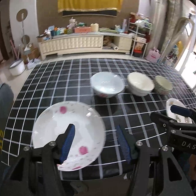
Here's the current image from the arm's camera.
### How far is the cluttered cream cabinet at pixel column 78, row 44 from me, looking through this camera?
137.9 centimetres

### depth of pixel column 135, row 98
33.8 centimetres

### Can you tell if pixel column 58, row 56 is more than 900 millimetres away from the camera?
yes

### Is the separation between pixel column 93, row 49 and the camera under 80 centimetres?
no

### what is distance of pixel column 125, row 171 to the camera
17.2 centimetres

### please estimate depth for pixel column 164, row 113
29.8 centimetres

